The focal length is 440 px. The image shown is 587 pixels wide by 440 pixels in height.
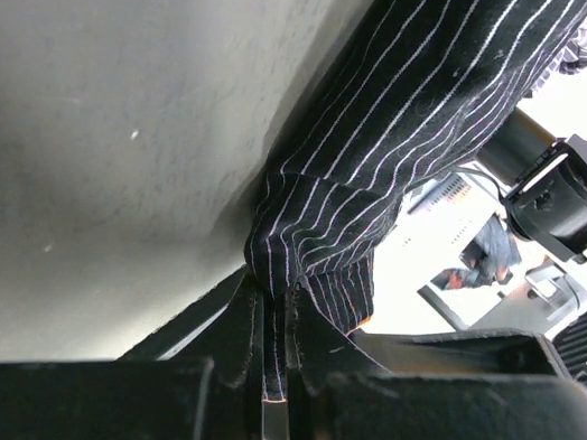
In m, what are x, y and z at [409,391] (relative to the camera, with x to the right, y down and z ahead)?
(0.009, 0.013, 0.033)

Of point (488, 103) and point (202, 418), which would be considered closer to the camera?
point (202, 418)

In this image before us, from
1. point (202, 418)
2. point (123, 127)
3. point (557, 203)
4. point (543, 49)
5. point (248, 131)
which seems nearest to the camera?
point (202, 418)

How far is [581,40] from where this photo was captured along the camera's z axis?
1.040 ft

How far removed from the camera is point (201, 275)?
0.148 meters

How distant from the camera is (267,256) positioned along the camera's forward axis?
128mm

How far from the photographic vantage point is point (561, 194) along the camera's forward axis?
0.393 metres

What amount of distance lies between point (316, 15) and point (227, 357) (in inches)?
2.51

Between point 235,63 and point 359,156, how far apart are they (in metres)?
0.055

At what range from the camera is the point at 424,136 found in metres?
0.120

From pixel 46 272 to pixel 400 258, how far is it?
807 mm

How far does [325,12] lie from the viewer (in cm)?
8.2

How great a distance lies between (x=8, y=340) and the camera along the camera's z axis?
0.080 m

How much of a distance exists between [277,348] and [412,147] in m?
0.065

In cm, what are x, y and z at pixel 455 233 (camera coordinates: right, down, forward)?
(30.9, 2.6, 85.1)

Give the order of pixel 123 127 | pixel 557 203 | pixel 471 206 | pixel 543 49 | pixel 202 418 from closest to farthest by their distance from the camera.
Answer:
1. pixel 202 418
2. pixel 123 127
3. pixel 543 49
4. pixel 557 203
5. pixel 471 206

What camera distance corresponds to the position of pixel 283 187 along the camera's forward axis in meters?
0.124

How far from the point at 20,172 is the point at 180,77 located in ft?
0.081

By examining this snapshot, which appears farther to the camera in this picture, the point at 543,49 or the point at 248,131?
the point at 543,49

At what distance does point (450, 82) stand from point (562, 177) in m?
0.346

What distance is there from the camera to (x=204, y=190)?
0.320 feet

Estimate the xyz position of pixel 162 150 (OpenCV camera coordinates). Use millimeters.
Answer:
(-22, -12, 72)

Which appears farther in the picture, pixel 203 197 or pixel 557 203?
pixel 557 203
